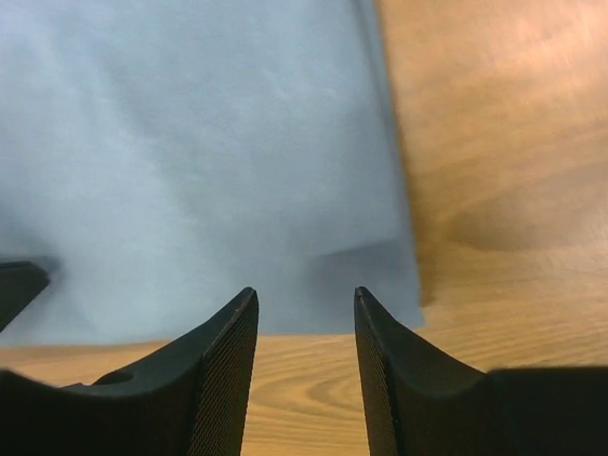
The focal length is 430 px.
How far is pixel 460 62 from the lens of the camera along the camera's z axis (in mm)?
147

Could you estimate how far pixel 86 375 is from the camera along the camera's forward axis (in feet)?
0.880

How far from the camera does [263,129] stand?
17.9 cm

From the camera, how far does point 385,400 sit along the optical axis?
79 millimetres

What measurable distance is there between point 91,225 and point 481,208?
19.4 centimetres

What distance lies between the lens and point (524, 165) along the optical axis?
148 mm

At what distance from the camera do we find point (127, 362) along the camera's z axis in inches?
9.87

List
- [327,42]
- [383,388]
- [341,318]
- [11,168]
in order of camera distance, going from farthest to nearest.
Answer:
[11,168] → [341,318] → [327,42] → [383,388]

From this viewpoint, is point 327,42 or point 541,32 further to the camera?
point 327,42

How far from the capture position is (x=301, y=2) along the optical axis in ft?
0.523

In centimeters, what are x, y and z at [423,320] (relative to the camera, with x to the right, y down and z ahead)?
(5.1, 3.9, 17.7)

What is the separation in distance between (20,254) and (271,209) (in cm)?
17.1

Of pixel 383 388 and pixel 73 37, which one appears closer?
pixel 383 388

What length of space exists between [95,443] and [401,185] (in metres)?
0.137

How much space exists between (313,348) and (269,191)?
3.05 inches

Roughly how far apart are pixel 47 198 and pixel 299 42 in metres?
0.165

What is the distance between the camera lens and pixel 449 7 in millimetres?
144

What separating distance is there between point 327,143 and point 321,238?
0.040 m

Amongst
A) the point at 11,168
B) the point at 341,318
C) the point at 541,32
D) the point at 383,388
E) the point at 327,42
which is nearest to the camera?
the point at 383,388

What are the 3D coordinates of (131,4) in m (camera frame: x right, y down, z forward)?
(-0.074, -0.096, 0.186)

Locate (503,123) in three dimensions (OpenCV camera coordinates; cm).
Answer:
(7.0, -3.7, 14.7)

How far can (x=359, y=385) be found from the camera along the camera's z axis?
19.8cm

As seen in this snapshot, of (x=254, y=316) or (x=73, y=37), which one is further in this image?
(x=73, y=37)
